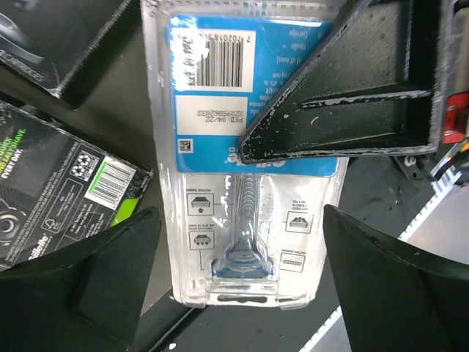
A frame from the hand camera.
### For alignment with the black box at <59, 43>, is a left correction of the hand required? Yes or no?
Yes

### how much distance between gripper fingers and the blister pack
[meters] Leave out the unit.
0.015

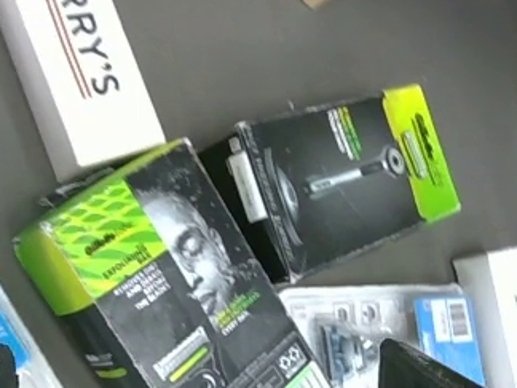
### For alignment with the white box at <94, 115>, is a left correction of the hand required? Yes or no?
Yes

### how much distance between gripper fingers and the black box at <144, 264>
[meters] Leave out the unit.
0.166

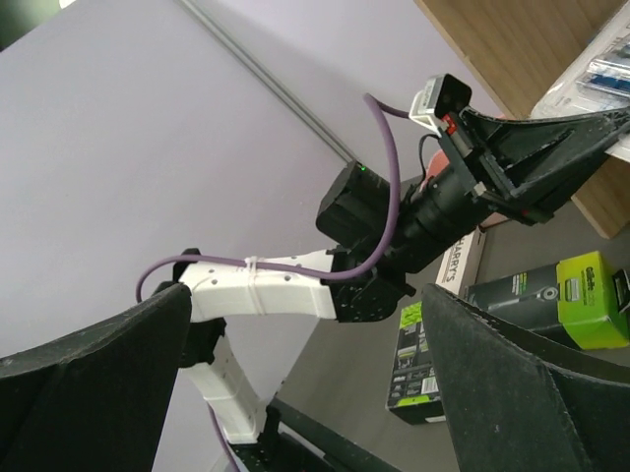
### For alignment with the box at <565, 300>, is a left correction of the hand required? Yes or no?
No

